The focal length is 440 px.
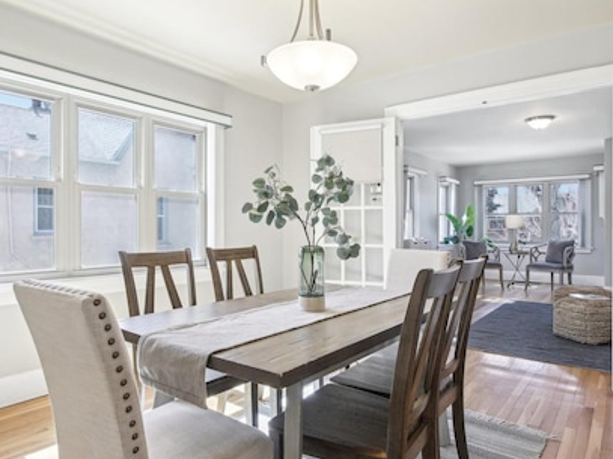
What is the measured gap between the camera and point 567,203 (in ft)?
28.2

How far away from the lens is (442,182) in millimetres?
8983

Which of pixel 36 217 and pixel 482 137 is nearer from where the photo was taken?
pixel 36 217

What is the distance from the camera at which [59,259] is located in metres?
3.03

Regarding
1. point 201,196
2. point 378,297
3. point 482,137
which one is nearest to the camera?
point 378,297

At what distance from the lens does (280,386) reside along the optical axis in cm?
113

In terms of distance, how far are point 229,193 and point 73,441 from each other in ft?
10.3

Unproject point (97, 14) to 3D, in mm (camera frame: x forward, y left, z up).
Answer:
(2827, 1342, 1377)

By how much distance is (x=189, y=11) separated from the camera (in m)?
2.81

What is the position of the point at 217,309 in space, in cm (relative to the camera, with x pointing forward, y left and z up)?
(200, 40, -36)

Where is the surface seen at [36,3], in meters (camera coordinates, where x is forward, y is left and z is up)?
(2.67, 1.64, 1.37)

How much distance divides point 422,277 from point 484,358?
2937 millimetres

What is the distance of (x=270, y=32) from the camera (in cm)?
310

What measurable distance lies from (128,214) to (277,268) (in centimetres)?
170

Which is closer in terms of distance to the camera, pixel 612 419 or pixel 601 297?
pixel 612 419

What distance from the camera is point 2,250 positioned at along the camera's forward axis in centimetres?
277

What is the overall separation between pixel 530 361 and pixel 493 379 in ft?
2.11

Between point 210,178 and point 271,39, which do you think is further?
point 210,178

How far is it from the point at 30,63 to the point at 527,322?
5203mm

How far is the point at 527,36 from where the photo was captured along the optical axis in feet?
10.6

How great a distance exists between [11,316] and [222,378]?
1.73 metres

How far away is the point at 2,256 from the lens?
9.07ft

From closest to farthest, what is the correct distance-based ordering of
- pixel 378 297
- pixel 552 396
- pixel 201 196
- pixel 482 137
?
pixel 378 297 < pixel 552 396 < pixel 201 196 < pixel 482 137
